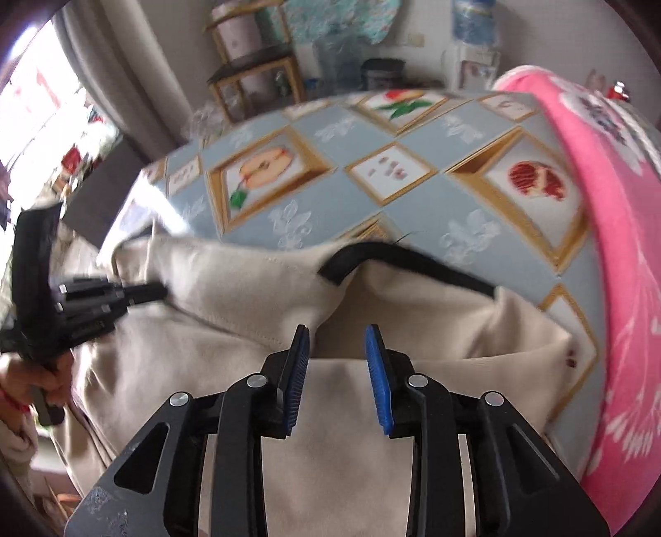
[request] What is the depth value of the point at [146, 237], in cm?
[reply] 23.2
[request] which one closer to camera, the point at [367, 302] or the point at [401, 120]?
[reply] point at [367, 302]
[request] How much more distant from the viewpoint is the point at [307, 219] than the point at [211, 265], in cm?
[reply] 4.8
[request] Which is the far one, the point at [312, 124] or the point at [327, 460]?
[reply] point at [312, 124]
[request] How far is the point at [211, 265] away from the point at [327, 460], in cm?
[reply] 14.9
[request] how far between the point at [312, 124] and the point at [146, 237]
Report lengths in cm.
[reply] 24.8
